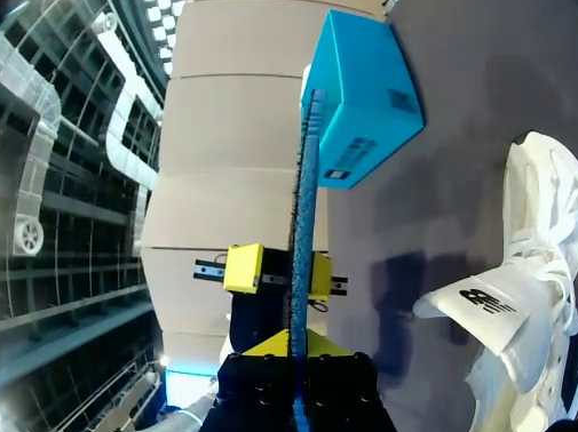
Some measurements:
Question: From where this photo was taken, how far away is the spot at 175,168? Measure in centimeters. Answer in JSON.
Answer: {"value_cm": 173.4}

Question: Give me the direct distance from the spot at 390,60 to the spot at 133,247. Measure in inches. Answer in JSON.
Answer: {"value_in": 279.2}

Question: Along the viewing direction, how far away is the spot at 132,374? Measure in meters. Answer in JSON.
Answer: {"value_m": 4.644}

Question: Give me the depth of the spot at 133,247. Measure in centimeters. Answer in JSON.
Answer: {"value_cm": 569.1}

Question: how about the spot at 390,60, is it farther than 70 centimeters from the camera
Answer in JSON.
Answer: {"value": false}

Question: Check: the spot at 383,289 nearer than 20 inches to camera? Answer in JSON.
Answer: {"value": true}

